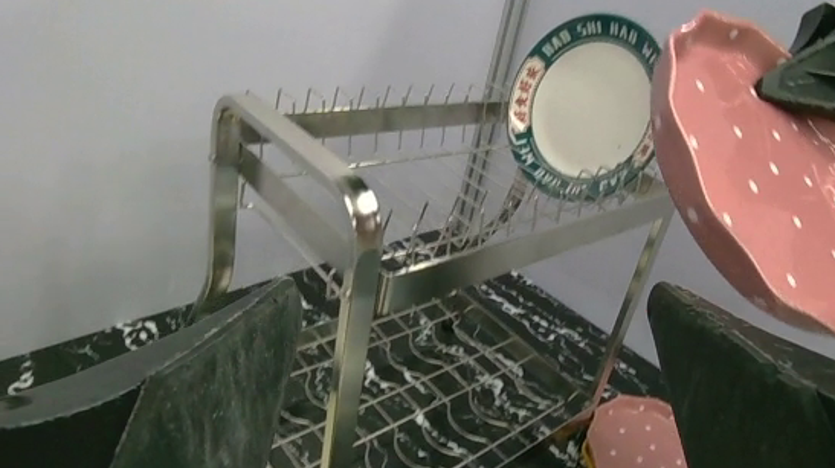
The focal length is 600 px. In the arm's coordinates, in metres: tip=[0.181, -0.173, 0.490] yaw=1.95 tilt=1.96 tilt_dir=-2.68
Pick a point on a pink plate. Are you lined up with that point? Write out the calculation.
Pink plate: pixel (779, 195)
Spot straight below the gripper: below the image
Gap right in the image ~ 0.172 m
Gap up in the image ~ 0.176 m
Image right, in the arm's axes = (cos(yaw), sin(yaw)) = (cos(1.95), sin(1.95)) = (-0.370, 0.929)
Image up, in the arm's axes = (-sin(yaw), cos(yaw)) = (-0.929, -0.370)
Move = gap right * image right + gap up * image up = 0.172 * (-0.370, 0.929) + 0.176 * (-0.929, -0.370) = (-0.227, 0.095) m
Goal = tip + move = (0.181, -0.173) + (-0.227, 0.095) = (-0.046, -0.078) m
Length of the move = sqrt((-0.227)**2 + 0.095**2) = 0.246 m
Lined up (within 0.02 m)? 0.246 >= 0.02, so no
